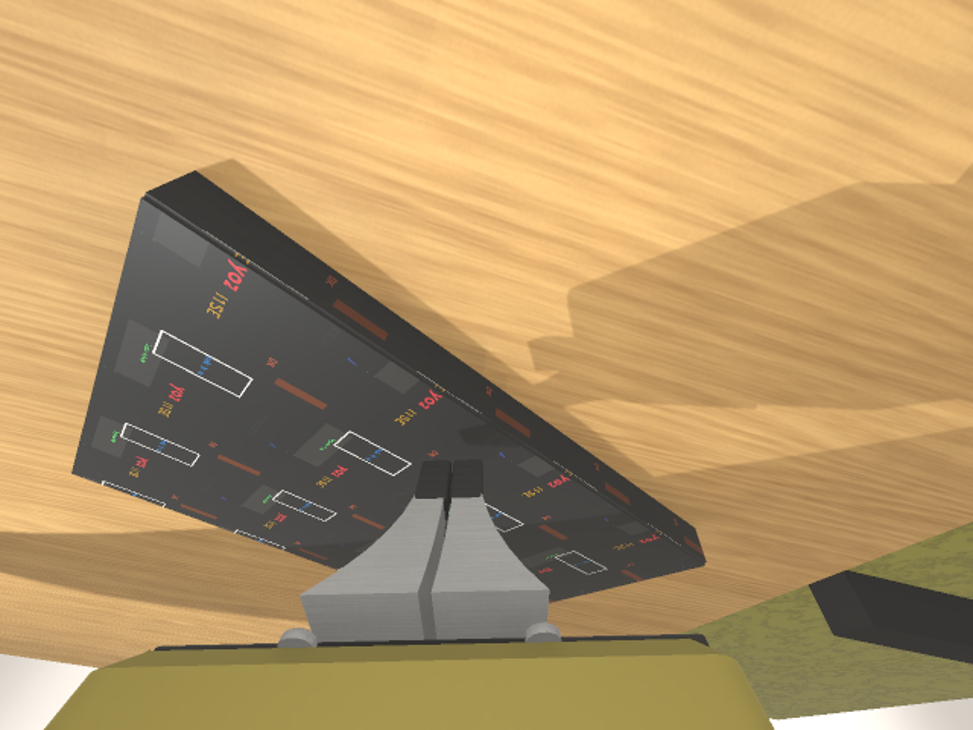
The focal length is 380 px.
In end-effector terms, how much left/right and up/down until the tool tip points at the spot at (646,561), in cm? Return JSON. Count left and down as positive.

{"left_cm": -7.7, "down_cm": 7.1}

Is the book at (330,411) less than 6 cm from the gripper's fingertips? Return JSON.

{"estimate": true}

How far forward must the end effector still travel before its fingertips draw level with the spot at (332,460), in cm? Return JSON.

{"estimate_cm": 1.9}

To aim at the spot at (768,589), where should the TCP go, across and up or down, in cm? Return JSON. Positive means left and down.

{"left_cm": -16.3, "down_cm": 12.6}

